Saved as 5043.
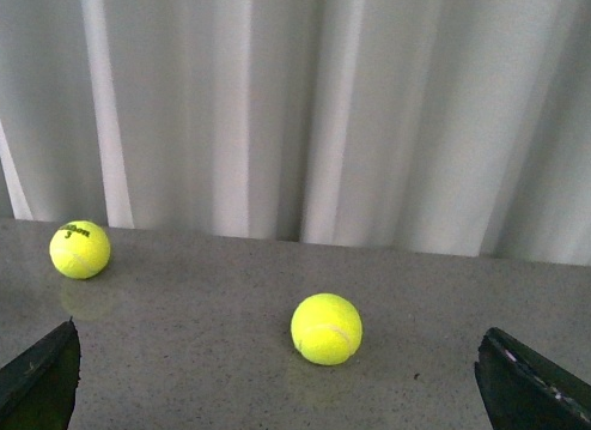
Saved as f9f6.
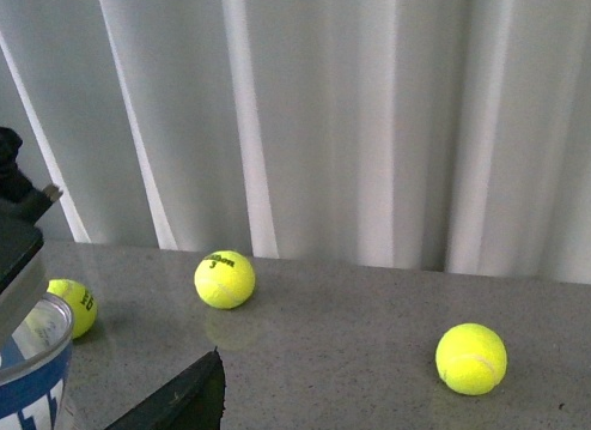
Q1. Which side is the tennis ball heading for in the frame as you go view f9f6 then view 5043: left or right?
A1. left

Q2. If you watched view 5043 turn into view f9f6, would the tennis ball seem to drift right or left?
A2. right

